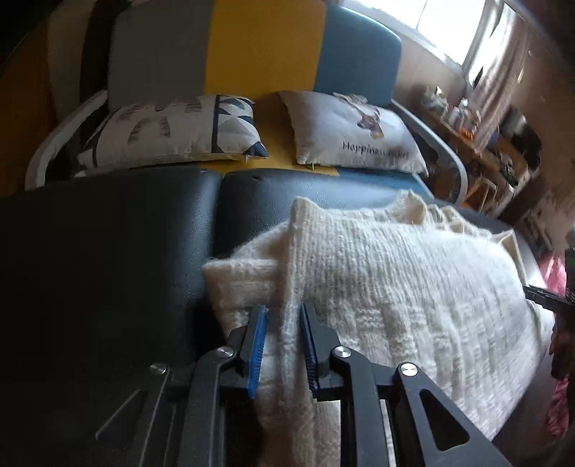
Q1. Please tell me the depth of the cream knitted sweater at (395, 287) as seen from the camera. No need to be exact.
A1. 139 mm

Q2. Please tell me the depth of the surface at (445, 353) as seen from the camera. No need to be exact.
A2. 117 mm

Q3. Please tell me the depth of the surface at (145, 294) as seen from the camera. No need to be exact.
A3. 142 mm

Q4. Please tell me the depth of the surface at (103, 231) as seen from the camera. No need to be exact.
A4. 160 mm

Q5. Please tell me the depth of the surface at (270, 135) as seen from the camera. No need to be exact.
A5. 627 mm

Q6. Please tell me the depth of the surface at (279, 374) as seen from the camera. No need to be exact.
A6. 102 mm

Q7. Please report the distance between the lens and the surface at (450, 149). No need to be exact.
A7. 557 mm

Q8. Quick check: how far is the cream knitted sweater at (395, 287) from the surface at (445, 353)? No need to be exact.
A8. 68 mm

